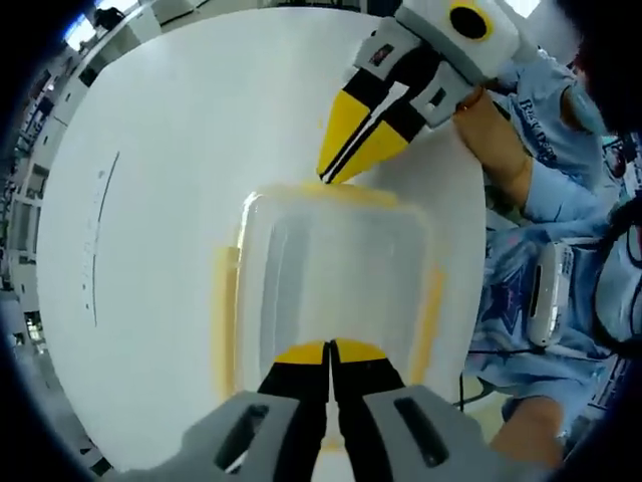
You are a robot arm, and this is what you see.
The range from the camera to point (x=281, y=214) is 202 mm.
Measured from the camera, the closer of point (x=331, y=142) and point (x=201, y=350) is point (x=331, y=142).
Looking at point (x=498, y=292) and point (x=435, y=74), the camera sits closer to point (x=435, y=74).
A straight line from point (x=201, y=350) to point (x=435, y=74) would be 324 mm long.
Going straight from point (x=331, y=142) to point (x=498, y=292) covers 350 mm.
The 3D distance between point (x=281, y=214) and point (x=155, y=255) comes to 161 mm.
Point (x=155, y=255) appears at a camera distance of 187 mm.
